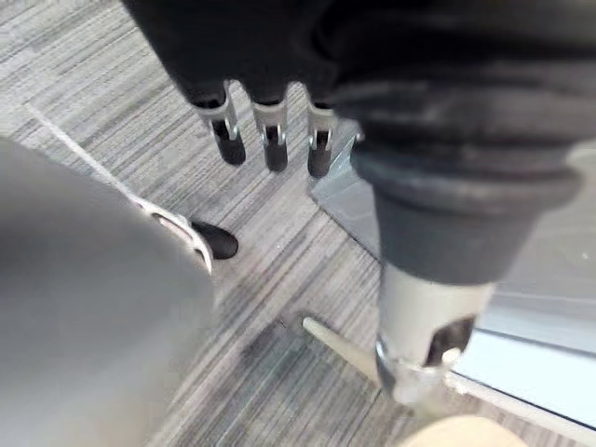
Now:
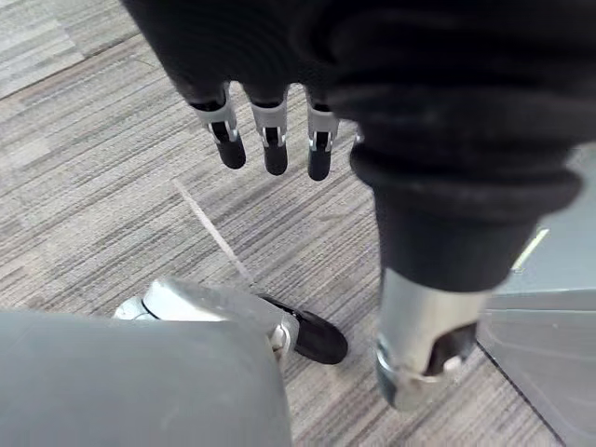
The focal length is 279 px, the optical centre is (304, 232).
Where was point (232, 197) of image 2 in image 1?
[97, 118]
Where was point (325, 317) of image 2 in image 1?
[215, 223]
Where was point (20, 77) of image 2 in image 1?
out of view
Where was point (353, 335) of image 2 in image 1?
[243, 234]
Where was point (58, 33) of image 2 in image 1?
out of view
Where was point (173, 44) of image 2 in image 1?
on the gripper
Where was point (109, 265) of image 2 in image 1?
out of view
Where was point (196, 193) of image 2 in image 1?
[54, 117]
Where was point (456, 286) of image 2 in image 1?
on the gripper
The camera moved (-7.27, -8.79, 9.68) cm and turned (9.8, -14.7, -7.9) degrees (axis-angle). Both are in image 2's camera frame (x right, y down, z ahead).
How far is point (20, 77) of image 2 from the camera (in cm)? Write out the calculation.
Same point in image 1: out of view, so can't triangulate
Estimated depth ≈ 55.8 cm
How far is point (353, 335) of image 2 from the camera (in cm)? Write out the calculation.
Same point in image 1: (243, 234)
Lens distortion: small
Corrected for the turn = (243, 234) rotated by (-9.8, 14.7, 7.9) degrees = (312, 278)
Disparity in y = 278 − 335 = -57 px
Pixels from centre = 278 − 232 = 46 px
Depth = (focal length × move down − pixels from centre × move ahead) ÷ disparity = (279 × (-8.79) − 46 × 9.68) ÷ (-57) = (-2452.41 − 445.28) ÷ (-57) = -2897.69 ÷ (-57) = 50.8 cm
